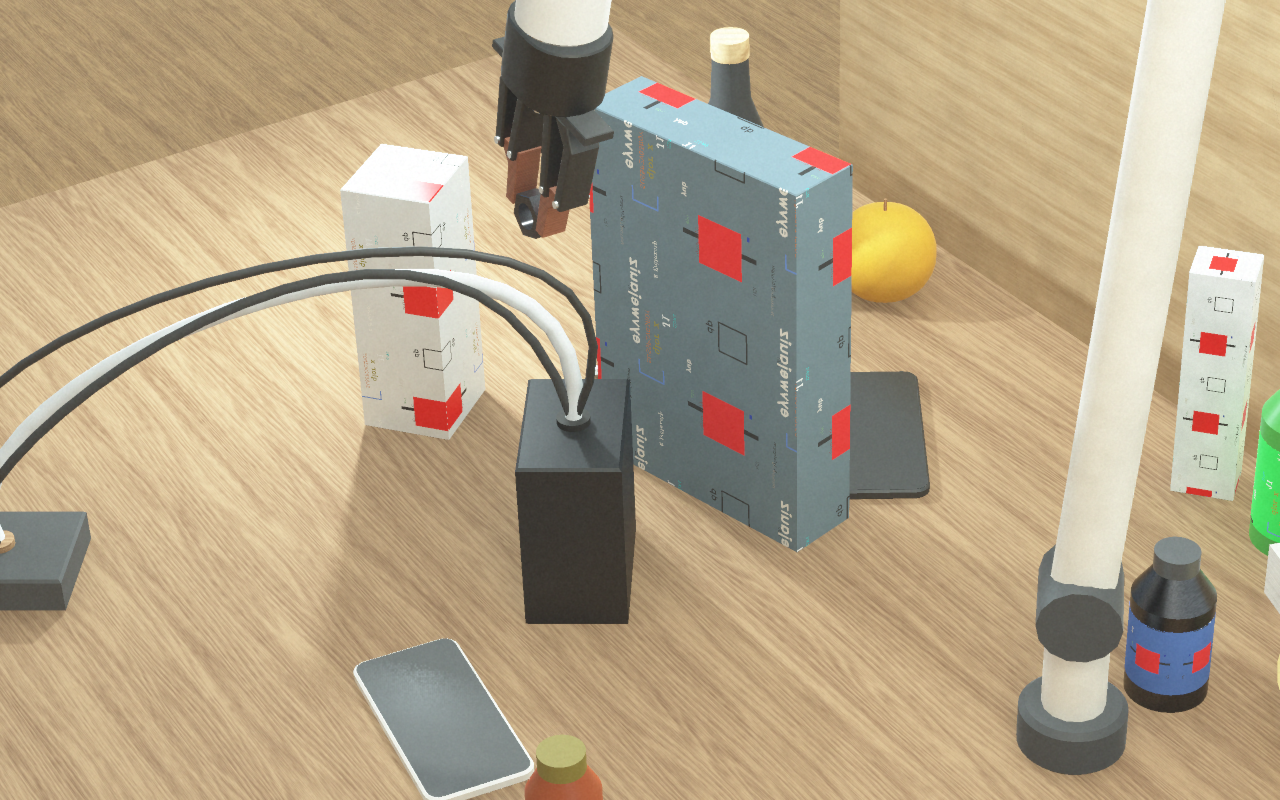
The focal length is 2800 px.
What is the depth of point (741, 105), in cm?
218.7
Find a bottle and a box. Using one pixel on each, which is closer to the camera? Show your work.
Bottle: pixel (1170, 630), depth ≈ 179.8 cm
Box: pixel (410, 324), depth ≈ 207.9 cm
Comparison: 179.8 < 207.9
Answer: bottle
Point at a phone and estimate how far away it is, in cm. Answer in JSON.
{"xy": [443, 722], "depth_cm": 183.9}
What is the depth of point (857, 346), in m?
2.219
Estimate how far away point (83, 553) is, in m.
2.012
